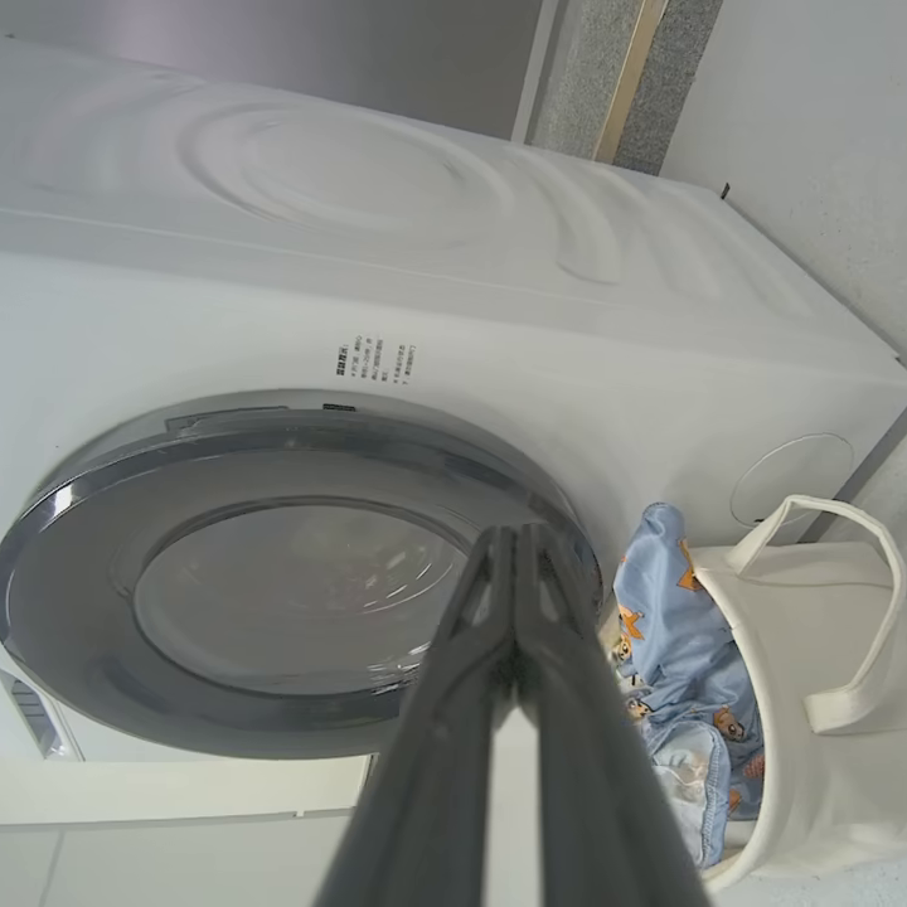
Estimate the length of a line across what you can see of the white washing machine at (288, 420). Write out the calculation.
Physical size ≈ 67.0 cm
Edges: (222, 753), (350, 108)
Apparent size = √((350 - 222)² + (753 - 108)²) = 658 px
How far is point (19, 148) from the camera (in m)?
0.400
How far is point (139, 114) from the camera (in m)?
0.495
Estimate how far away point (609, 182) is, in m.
0.709
